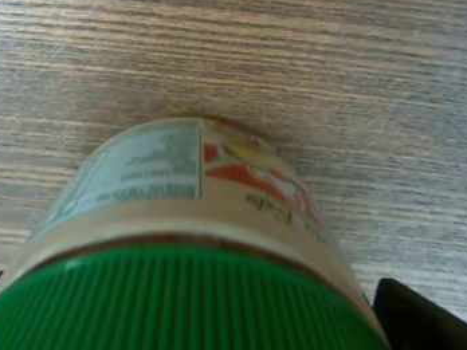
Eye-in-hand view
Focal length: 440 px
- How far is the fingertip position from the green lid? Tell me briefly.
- Around 4.4 cm, I'd say.
